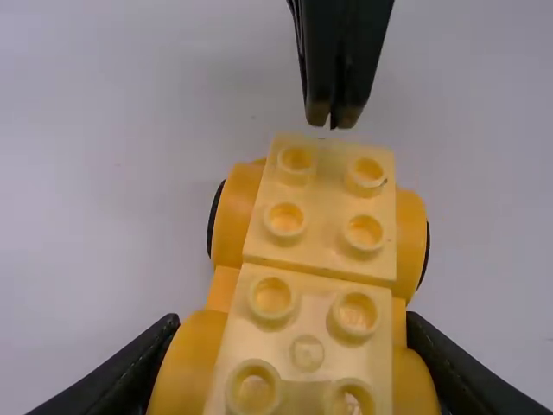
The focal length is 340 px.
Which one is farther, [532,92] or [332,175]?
[532,92]

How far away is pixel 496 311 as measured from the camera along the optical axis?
0.352 feet

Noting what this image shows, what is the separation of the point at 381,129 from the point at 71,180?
137 mm

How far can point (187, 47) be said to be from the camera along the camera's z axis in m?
0.20

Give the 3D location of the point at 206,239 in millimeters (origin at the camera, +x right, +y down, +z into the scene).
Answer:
(-29, 10, 124)

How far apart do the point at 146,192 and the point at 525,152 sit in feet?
0.54

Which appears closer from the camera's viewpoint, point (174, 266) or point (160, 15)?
point (174, 266)

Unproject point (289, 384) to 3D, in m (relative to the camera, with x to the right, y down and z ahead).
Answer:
(0.001, 0.031, 0.059)

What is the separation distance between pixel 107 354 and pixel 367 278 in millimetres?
83

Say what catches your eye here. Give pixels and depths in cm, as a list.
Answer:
- car (320, 273): 7.0 cm

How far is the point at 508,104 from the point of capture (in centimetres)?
16.5

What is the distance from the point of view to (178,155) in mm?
147

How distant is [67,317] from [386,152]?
11.0 cm

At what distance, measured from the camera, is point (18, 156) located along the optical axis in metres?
0.15

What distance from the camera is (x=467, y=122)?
15.8 cm

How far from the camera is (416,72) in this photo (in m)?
0.18

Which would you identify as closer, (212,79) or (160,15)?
(212,79)

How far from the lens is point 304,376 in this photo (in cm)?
6.0
